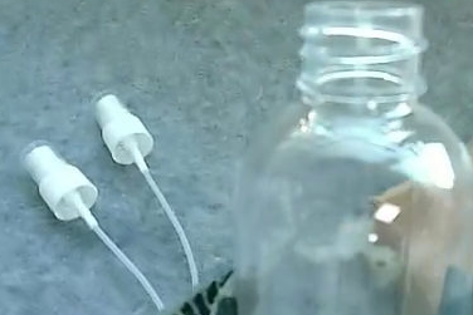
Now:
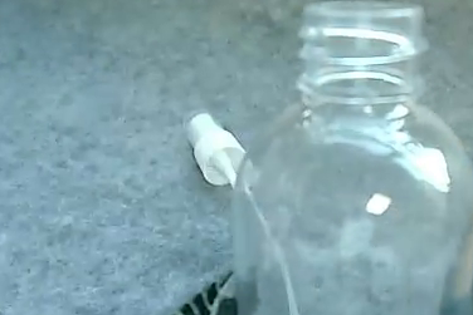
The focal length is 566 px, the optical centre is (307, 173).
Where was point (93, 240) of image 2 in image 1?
[15, 222]
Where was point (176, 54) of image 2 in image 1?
[77, 19]
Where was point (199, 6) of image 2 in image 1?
out of view
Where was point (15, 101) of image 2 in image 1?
out of view
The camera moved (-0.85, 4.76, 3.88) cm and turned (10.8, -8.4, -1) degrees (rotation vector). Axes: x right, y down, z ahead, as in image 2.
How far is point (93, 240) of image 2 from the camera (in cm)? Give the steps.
In image 1: (15, 222)
Lens distortion: small
With the camera's turn undone = (15, 222) rotated by (-10.8, 8.4, 1) degrees = (104, 322)
Disparity in y = 322 - 240 = 82 px
Pixels from centre = 322 - 173 = 149 px
Depth = (focal length · move down - pixels from centre · move ahead) / disparity = (566 · 4.76 - 149 · 3.88) / 82 = (2694.16 - 578.12) / 82 = 2116.04 / 82 = 25.8 cm
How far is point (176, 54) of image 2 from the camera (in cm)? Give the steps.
In image 1: (77, 19)
Lens distortion: small
With the camera's turn undone = (77, 19) rotated by (-10.8, 8.4, 1) degrees = (176, 131)
Disparity in y = 131 - 54 = 77 px
Pixels from centre = 131 - 173 = -42 px
Depth = (focal length · move down - pixels from centre · move ahead) / disparity = (566 · 4.76 - (-42) · 3.88) / 77 = (2694.16 - (-162.96)) / 77 = 2857.12 / 77 = 37.1 cm
